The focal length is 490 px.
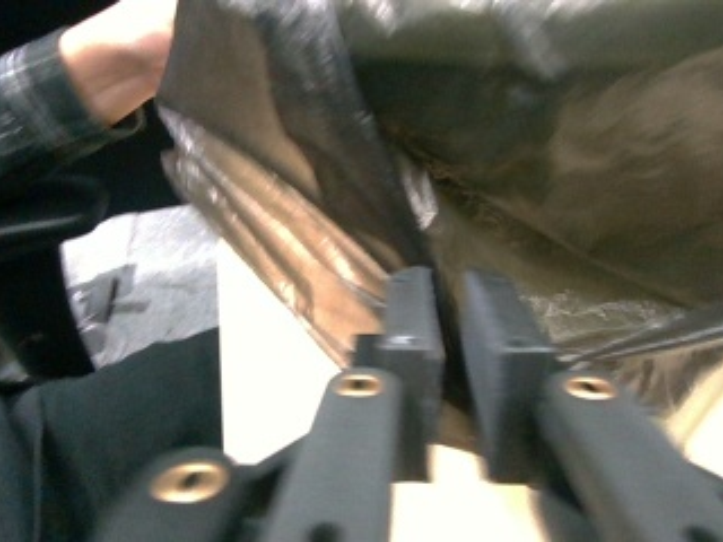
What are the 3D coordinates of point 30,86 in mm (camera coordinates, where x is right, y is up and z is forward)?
(-223, 125, 346)

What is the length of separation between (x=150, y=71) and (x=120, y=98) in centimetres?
3.2

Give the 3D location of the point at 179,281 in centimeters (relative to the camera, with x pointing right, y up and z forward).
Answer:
(-51.7, -2.9, 144.4)

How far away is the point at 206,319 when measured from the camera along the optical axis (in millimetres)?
1307

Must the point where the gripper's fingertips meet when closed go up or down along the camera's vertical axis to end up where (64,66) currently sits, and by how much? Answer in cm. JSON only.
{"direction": "up", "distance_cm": 14.4}

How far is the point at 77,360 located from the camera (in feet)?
1.753

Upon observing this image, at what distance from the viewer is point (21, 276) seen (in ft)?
1.484

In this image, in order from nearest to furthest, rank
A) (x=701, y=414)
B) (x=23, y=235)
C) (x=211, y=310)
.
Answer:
1. (x=701, y=414)
2. (x=23, y=235)
3. (x=211, y=310)

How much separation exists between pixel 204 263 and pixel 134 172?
0.317 meters

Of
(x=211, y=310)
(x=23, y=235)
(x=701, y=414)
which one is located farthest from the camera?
(x=211, y=310)

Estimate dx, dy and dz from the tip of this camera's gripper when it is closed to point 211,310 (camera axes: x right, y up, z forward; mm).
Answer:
(-411, -98, 1217)

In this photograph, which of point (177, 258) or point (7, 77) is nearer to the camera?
point (7, 77)

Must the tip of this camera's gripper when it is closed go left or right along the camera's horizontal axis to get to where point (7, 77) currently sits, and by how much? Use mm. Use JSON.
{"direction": "left", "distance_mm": 254}

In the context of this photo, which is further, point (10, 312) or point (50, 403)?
point (10, 312)

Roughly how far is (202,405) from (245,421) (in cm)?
11.2

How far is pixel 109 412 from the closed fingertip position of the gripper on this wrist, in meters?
0.327

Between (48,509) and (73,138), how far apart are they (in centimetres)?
24.9

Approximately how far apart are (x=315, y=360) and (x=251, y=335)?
0.049m

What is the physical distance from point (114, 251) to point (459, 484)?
63.93 inches

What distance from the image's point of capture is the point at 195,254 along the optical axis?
1.527m

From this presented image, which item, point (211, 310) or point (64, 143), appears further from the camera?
point (211, 310)

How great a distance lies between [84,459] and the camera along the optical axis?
334 millimetres

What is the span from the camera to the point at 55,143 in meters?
0.371

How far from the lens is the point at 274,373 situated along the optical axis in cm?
28.0

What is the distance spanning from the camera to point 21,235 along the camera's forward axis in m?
0.408

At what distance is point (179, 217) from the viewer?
66.14 inches

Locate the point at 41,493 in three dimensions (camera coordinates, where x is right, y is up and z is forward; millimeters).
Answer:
(-192, -135, 309)
